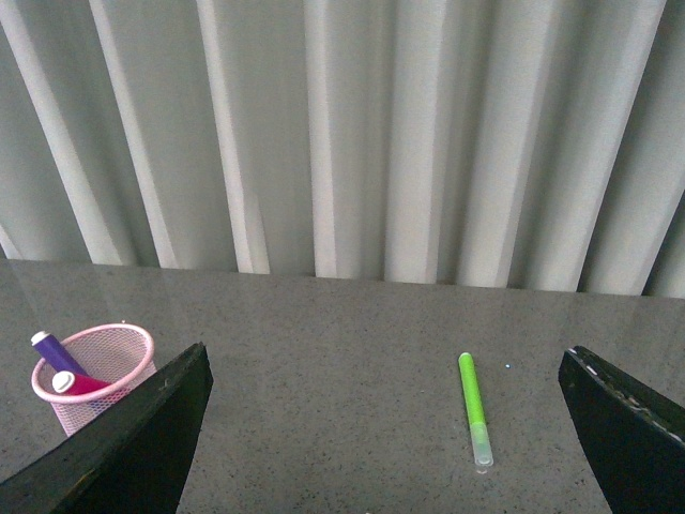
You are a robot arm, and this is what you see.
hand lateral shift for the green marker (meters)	right by 0.12
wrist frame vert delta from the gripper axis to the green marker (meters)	down by 0.26
